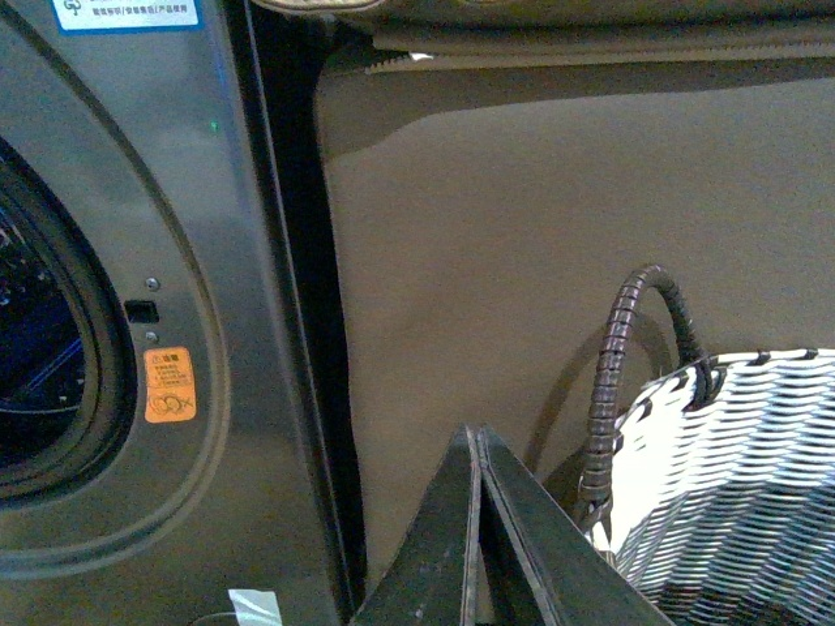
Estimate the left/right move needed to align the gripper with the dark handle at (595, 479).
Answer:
6.1 centimeters to the right
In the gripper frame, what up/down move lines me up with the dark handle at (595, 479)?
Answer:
8.5 centimeters down
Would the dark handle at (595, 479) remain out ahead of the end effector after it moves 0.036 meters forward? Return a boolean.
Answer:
true
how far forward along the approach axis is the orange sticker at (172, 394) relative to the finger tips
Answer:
approx. 19.1 centimeters
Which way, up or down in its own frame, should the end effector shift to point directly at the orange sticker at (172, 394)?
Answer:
down
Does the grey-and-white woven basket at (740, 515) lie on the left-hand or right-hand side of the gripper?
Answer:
right
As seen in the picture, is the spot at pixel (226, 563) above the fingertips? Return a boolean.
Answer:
false
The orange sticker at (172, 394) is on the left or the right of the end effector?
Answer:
left
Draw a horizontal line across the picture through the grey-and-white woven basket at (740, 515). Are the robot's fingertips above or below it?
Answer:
above
